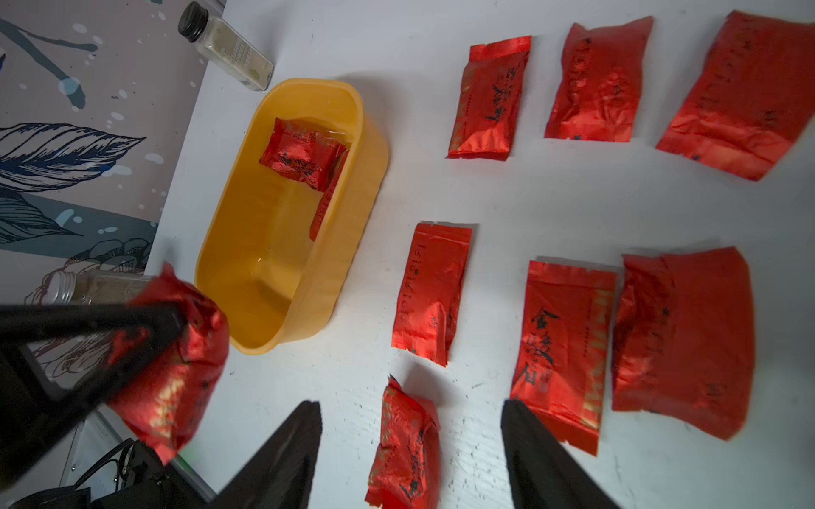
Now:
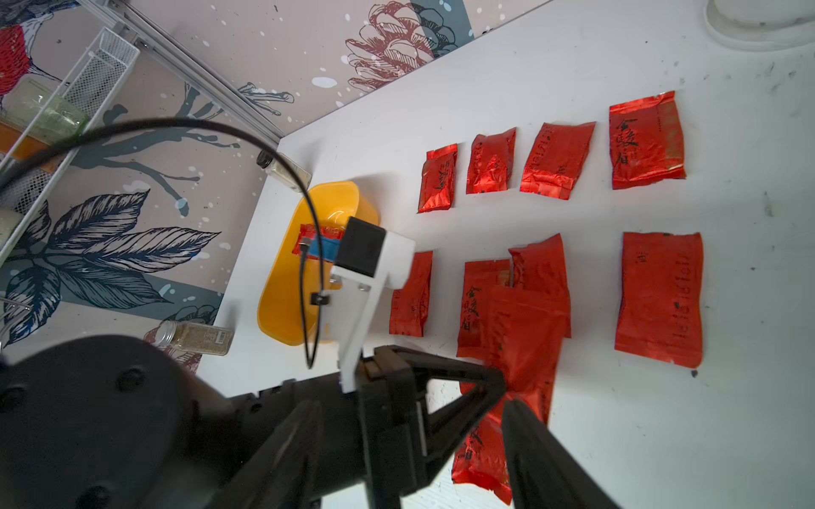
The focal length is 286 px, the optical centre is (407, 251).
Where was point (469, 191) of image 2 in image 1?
[550, 133]
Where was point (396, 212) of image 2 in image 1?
[410, 149]
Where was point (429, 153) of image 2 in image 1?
[475, 49]
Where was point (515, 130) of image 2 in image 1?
[650, 22]
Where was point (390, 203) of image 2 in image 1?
[403, 131]
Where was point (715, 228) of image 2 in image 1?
out of view
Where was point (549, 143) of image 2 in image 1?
[747, 56]
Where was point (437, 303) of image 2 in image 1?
[472, 316]
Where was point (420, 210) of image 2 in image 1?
[453, 153]
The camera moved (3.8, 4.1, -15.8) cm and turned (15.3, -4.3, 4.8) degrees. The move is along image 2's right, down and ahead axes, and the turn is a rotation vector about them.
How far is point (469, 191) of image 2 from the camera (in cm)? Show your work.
In image 1: (550, 133)
Lens distortion: small
Without the rotation = (550, 133) rotated by (-15.3, 4.3, -4.8) degrees = (559, 201)
Disparity in x = 559 - 469 = 90 px
Pixels from centre = 559 - 407 = 152 px
Depth = (focal length · move right - pixels from centre · move ahead) / disparity = (286 · 3.8 - 152 · (-15.8)) / 90 = (1086.8 - (-2401.6)) / 90 = 3488.4 / 90 = 38.8 cm
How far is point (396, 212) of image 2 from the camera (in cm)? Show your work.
In image 1: (410, 149)
Lens distortion: small
Without the rotation = (410, 149) rotated by (-15.3, 4.3, -4.8) degrees = (426, 228)
Disparity in x = 426 - 396 = 30 px
Pixels from centre = 426 - 407 = 19 px
Depth = (focal length · move right - pixels from centre · move ahead) / disparity = (286 · 3.8 - 19 · (-15.8)) / 30 = (1086.8 - (-300.2)) / 30 = 1387 / 30 = 46.2 cm
